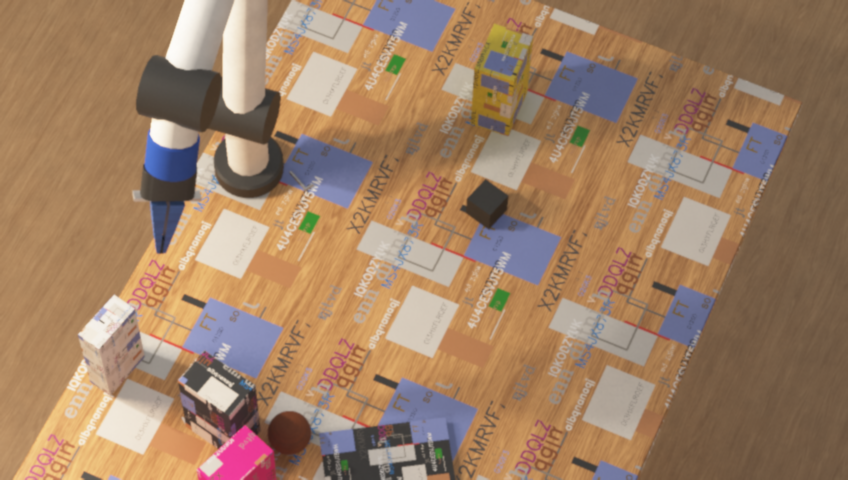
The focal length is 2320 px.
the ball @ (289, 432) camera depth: 3.48 metres
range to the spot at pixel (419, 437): 3.54 metres
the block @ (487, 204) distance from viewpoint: 3.69 metres
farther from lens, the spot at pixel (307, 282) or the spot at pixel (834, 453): the spot at pixel (834, 453)
